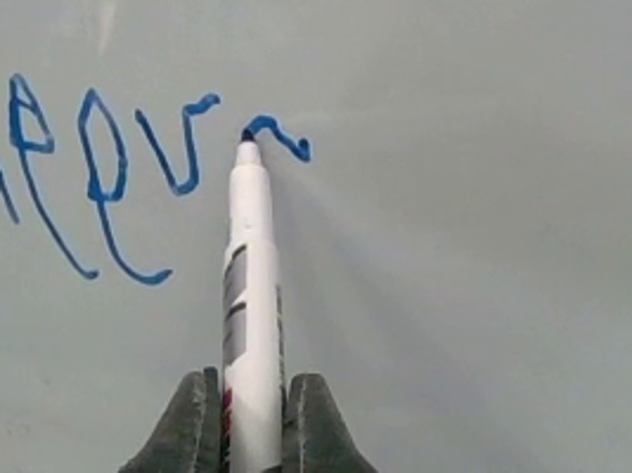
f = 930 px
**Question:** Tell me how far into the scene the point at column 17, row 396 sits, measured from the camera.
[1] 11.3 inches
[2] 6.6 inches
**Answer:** [1] 11.3 inches

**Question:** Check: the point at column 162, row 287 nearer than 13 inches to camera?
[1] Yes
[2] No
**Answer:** [1] Yes

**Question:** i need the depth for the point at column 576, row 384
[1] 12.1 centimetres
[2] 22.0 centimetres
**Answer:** [2] 22.0 centimetres

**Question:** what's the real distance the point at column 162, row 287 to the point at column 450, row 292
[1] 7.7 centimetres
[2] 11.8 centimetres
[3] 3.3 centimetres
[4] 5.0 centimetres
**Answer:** [1] 7.7 centimetres

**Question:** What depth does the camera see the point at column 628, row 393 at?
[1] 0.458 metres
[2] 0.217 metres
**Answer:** [2] 0.217 metres

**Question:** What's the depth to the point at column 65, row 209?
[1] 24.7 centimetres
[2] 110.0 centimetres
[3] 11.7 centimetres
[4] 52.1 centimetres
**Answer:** [1] 24.7 centimetres

